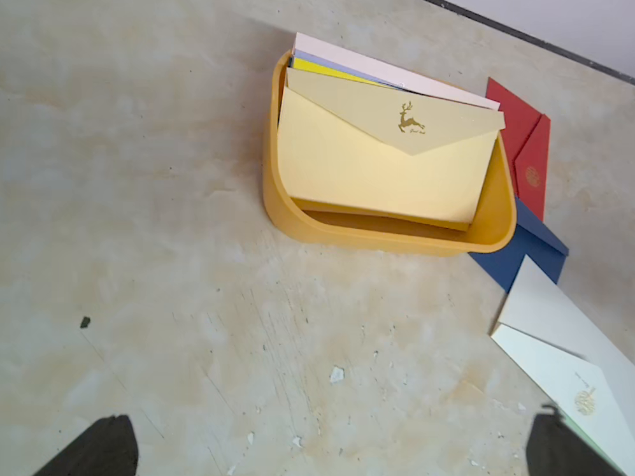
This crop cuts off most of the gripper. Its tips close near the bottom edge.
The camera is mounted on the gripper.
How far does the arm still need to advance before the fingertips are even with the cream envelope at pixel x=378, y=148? Roughly 0.28 metres.
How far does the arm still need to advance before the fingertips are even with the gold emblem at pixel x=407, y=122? Roughly 0.29 metres.
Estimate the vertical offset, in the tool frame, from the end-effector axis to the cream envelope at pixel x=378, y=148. Go 0.04 metres down.
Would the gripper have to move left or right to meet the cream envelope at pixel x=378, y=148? I'd say right.
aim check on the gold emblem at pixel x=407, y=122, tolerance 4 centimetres No
